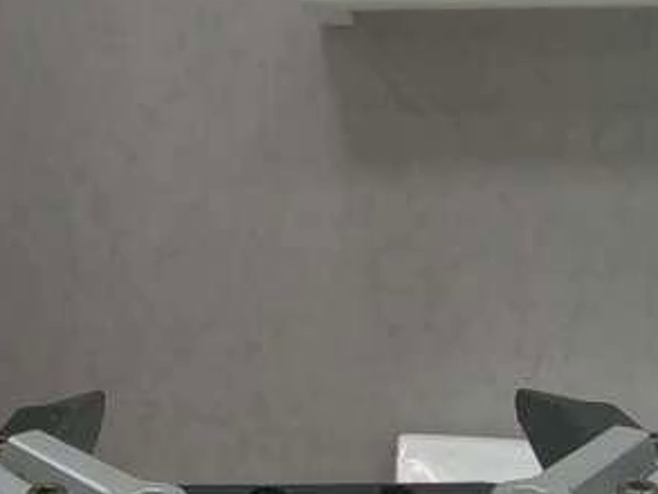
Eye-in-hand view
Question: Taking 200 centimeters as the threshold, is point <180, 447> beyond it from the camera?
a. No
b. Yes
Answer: a

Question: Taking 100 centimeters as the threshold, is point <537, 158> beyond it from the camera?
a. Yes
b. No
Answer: b

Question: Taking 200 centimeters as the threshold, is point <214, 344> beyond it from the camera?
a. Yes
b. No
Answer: b

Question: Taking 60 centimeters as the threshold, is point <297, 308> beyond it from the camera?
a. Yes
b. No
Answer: a

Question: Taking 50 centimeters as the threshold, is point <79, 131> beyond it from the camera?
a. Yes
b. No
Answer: a

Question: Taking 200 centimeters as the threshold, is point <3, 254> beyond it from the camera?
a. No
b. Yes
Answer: a

